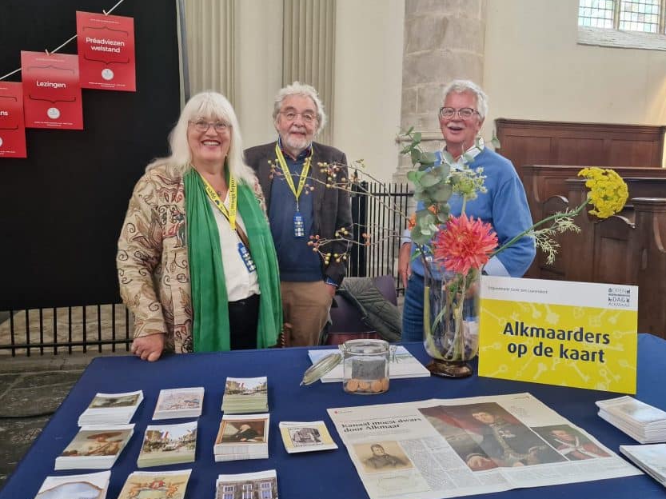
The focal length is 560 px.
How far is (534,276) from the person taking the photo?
588 cm

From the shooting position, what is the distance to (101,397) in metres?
1.28

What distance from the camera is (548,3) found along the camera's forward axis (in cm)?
807

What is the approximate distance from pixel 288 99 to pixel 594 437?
6.10 feet

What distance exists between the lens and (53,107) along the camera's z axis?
300 centimetres

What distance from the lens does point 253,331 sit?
2009 millimetres

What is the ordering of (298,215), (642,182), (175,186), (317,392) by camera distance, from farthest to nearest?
(642,182) > (298,215) > (175,186) > (317,392)

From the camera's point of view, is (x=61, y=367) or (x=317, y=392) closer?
(x=317, y=392)

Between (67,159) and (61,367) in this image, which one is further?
(61,367)

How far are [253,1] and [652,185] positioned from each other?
490 centimetres

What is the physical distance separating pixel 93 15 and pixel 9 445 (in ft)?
7.31

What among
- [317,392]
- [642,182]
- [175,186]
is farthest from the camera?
[642,182]

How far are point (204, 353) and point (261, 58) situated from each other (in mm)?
5827

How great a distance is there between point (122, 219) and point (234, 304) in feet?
5.30

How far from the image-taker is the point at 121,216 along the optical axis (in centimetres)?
325

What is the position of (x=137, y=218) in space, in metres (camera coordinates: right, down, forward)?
(-0.64, -0.10, 1.83)

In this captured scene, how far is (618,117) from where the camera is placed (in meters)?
8.66

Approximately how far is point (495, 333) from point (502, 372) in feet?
0.32

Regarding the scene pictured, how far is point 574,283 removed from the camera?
1.39m

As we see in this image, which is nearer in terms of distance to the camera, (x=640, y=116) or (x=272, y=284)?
(x=272, y=284)

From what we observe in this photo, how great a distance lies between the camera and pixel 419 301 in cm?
216

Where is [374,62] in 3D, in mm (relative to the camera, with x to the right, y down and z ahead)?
(544, -2442, 7229)

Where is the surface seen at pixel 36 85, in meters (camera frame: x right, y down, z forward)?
(-1.58, -0.88, 2.98)
